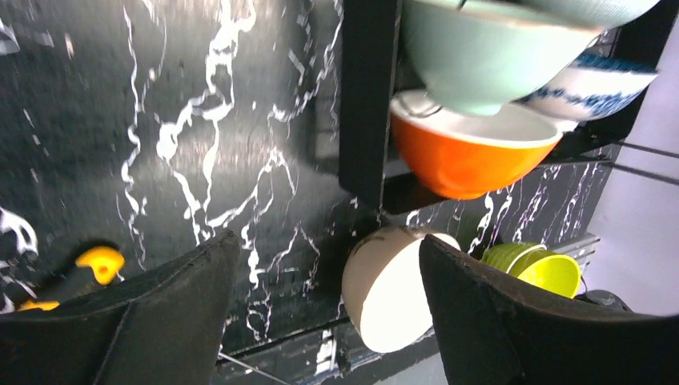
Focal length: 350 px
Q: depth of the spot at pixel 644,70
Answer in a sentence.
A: It's about 10.2 inches away.
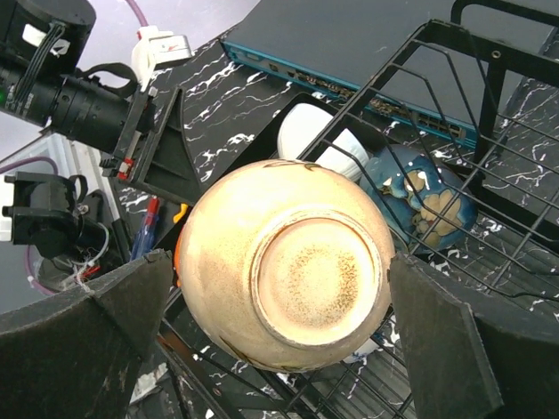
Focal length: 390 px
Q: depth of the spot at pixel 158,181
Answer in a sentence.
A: It's about 14.3 inches away.
